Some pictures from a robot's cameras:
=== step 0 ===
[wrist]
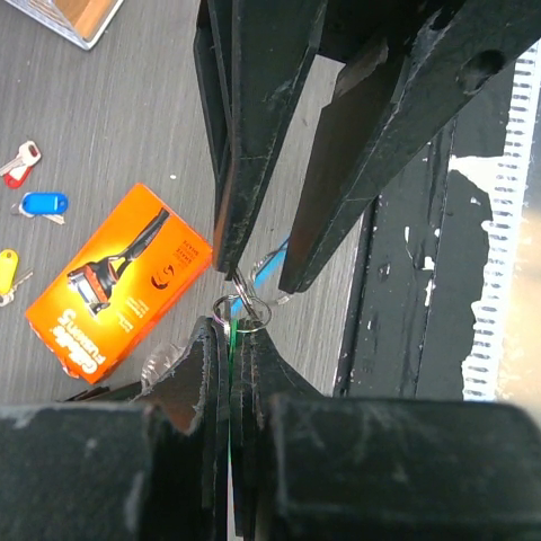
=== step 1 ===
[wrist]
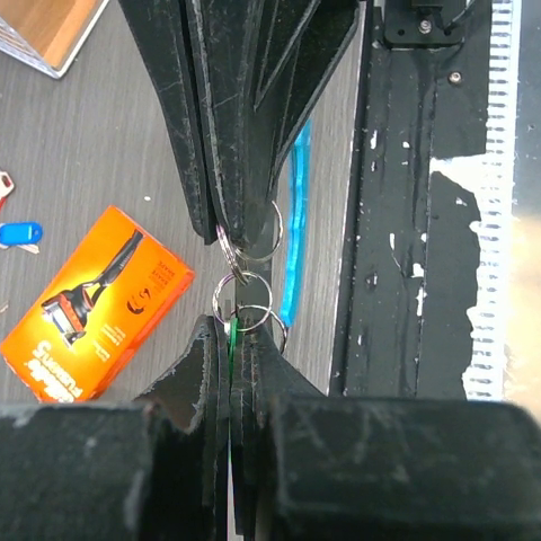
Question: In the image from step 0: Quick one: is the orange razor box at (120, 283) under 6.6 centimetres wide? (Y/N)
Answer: N

